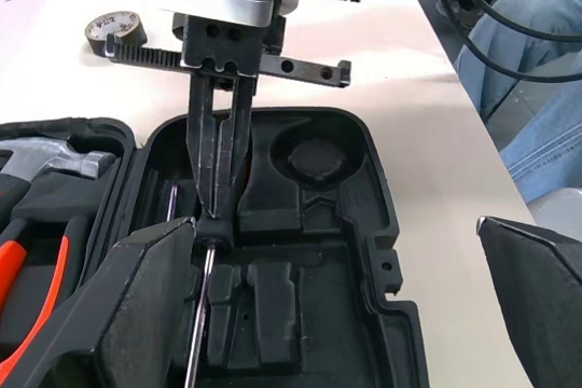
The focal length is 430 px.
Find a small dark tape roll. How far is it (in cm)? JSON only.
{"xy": [125, 25], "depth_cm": 39.3}
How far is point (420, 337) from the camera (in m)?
0.180
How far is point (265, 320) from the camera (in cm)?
19.3
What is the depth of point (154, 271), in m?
0.077
